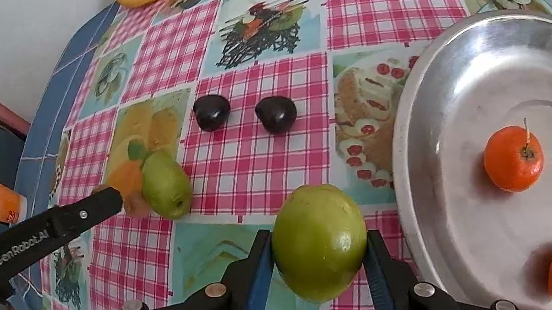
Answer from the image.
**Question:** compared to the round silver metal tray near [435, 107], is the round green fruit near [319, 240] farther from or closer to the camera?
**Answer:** closer

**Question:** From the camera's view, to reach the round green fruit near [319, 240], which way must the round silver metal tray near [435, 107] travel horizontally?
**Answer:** left

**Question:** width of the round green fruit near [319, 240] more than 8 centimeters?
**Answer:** nope

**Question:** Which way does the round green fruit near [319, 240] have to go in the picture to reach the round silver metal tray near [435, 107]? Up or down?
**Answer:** up

